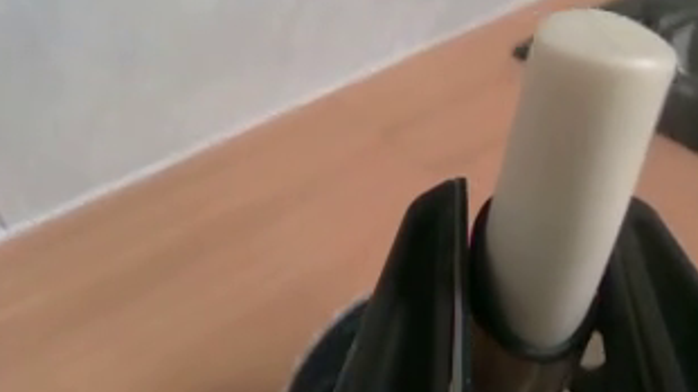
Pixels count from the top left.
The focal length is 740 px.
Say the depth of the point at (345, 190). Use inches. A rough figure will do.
25 inches.
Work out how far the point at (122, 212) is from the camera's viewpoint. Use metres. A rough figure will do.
0.63 metres.
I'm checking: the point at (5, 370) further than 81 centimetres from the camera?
Nope.
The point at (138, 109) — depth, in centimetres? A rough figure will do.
66 centimetres.
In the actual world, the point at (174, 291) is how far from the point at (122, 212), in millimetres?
109 millimetres.
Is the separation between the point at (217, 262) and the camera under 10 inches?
Nope.
